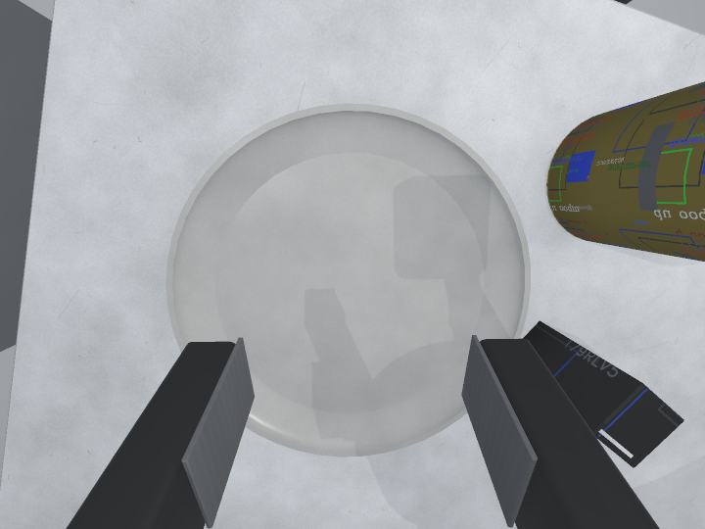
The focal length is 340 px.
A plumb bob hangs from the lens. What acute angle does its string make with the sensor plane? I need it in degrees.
78

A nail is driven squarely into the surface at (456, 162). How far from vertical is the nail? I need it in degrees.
31

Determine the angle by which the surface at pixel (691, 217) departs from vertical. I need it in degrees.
0

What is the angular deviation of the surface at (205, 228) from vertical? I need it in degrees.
64

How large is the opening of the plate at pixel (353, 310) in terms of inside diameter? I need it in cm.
17.8

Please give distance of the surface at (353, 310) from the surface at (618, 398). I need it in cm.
11.9

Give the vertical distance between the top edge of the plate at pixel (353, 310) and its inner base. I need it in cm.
1.0

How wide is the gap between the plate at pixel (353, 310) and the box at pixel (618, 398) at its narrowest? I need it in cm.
0.6

